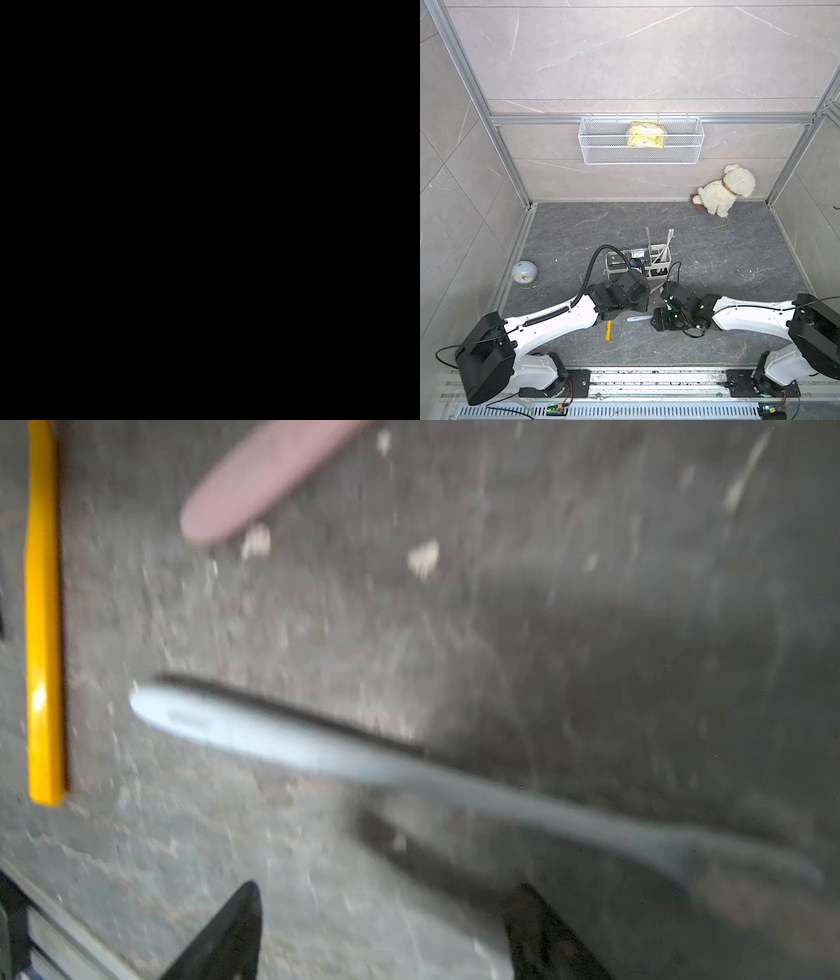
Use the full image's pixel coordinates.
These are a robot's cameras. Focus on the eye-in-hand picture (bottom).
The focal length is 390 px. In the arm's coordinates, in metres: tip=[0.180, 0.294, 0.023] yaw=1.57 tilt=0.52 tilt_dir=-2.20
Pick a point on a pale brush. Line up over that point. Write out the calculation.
Pale brush: at (277, 745)
Where the gripper would land: (414, 867)
Offset right in the picture ≈ -0.044 m
Offset up in the picture ≈ 0.027 m
Picture right, in the arm's axes = (cos(yaw), sin(yaw)) = (cos(1.57), sin(1.57)) = (0.001, 1.000)
Picture up, in the arm's axes = (-sin(yaw), cos(yaw)) = (-1.000, 0.001)
Move = offset right × picture right + offset up × picture up = -0.044 × (0.001, 1.000) + 0.027 × (-1.000, 0.001) = (-0.027, -0.044) m
Target = tip + move = (0.180, 0.294) + (-0.027, -0.044) = (0.153, 0.250) m
Length of the move = √((-0.027)² + (-0.044)²) = 0.052 m
Already lined up (within 0.02 m)? 0.052 ≥ 0.02, so no
